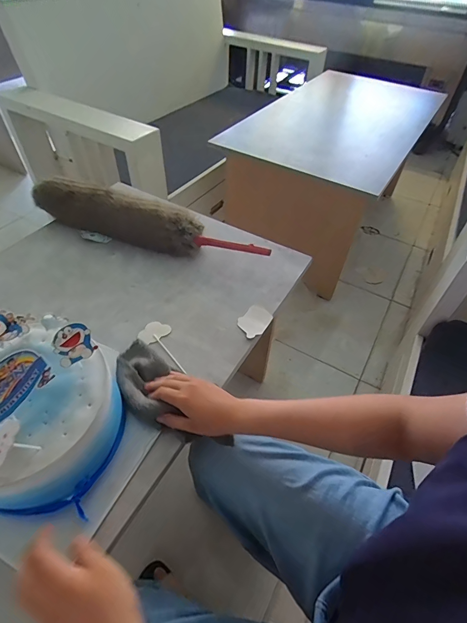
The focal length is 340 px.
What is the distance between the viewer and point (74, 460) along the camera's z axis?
374 mm

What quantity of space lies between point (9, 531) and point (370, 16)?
269.2 cm

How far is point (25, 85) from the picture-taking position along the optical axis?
119.2cm

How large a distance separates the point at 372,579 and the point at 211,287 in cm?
49.8

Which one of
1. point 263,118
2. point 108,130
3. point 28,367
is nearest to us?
point 28,367

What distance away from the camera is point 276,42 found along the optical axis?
172.6 centimetres

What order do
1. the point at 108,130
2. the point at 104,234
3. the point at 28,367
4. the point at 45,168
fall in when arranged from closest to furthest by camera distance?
the point at 28,367 < the point at 104,234 < the point at 108,130 < the point at 45,168

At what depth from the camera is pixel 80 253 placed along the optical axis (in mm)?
690

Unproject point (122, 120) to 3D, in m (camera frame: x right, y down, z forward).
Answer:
(-0.329, -0.566, 1.011)

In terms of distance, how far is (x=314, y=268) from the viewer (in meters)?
1.26

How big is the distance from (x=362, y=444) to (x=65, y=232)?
0.68 m

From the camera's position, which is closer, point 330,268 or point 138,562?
point 138,562

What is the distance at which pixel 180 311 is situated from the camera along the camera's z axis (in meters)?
0.61

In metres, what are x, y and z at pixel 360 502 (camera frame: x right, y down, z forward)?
(0.169, 0.255, 0.456)

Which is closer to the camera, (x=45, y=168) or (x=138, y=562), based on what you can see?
(x=138, y=562)

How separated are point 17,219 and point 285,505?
169.0 cm

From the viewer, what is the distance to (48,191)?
0.70m

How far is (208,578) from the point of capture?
751 mm

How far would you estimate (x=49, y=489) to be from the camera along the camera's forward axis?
385 mm

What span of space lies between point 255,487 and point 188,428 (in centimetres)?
12.7

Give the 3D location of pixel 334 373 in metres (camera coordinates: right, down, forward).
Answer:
(0.325, 0.201, 1.103)

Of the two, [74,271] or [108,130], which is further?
[108,130]

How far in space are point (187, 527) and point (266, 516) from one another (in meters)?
0.42
